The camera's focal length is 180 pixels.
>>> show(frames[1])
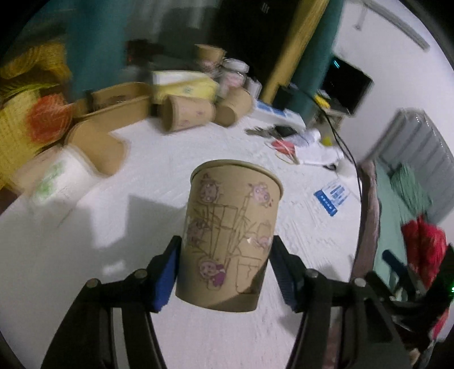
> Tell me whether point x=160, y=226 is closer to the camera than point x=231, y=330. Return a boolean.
false
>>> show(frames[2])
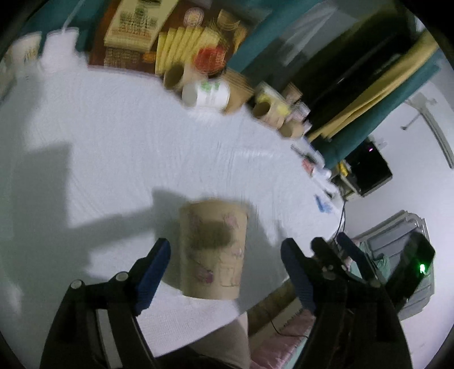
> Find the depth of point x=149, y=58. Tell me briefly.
Around 0.292 m.
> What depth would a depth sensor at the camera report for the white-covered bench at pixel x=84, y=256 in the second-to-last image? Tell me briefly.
It's roughly 0.138 m from the lens.
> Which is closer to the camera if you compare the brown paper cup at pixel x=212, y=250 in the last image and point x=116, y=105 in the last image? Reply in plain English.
The brown paper cup at pixel x=212, y=250 in the last image.
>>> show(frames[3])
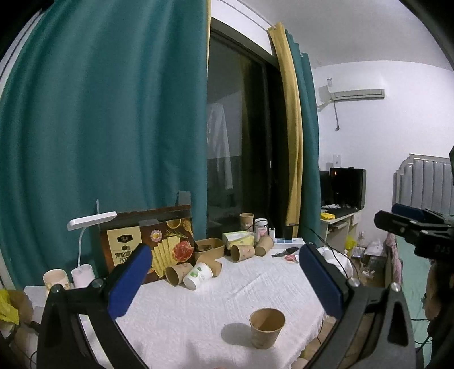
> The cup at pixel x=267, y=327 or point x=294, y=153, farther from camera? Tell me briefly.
Point x=294, y=153 is deeper.
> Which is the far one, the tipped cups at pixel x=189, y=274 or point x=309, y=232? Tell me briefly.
That would be point x=309, y=232.
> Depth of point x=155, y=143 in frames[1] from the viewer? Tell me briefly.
0.280 m, roughly.
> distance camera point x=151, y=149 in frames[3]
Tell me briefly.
I'd say 0.640 m.
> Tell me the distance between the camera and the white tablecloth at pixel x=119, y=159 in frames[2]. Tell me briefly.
I'd say 0.187 m.
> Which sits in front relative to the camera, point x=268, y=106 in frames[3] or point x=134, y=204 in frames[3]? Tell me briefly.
I'd say point x=134, y=204 in frames[3].
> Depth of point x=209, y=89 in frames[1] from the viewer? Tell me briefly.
0.324 m from the camera.
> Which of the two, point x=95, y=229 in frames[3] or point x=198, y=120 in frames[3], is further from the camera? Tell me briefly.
point x=198, y=120 in frames[3]
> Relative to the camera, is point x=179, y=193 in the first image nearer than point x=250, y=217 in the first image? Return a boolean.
false
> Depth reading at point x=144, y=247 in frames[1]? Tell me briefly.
Estimated at 0.170 m.
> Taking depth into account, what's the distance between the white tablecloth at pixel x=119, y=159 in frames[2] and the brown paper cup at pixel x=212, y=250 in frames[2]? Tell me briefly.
Best guess: 0.159 m.
